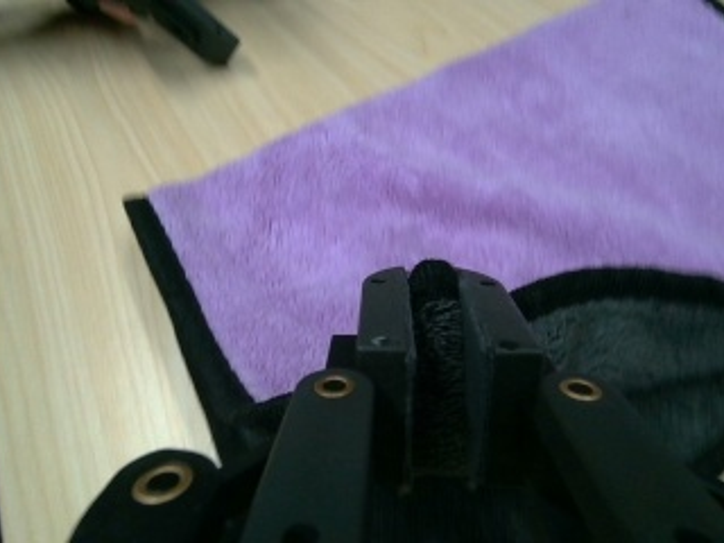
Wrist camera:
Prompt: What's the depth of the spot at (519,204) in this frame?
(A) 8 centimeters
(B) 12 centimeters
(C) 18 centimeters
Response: (C) 18 centimeters

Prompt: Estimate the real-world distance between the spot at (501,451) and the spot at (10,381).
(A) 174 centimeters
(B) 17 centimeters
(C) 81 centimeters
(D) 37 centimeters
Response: (B) 17 centimeters

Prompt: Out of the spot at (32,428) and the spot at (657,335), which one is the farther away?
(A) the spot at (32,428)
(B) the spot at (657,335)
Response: (A) the spot at (32,428)

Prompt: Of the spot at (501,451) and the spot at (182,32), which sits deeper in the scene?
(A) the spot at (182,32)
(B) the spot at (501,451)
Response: (A) the spot at (182,32)

